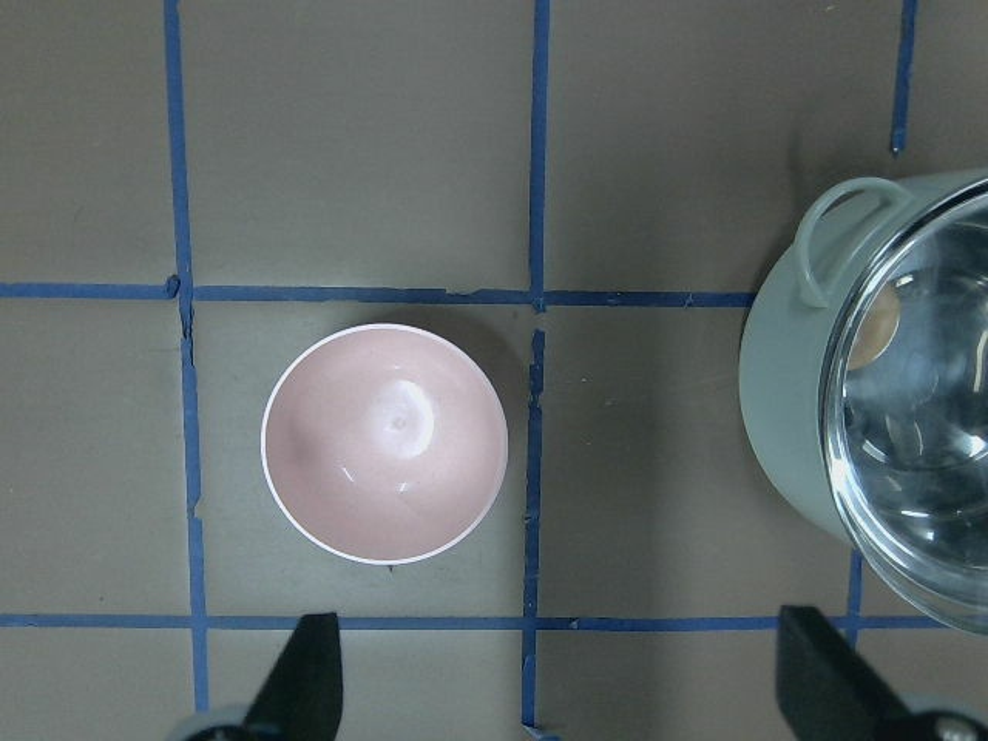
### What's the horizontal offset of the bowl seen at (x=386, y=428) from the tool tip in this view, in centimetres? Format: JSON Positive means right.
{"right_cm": -9}

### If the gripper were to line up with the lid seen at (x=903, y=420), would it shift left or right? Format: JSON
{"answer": "right"}

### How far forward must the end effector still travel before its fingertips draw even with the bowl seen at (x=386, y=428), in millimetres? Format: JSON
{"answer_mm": 331}

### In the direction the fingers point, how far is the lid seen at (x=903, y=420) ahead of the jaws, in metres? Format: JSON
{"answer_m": 0.31}

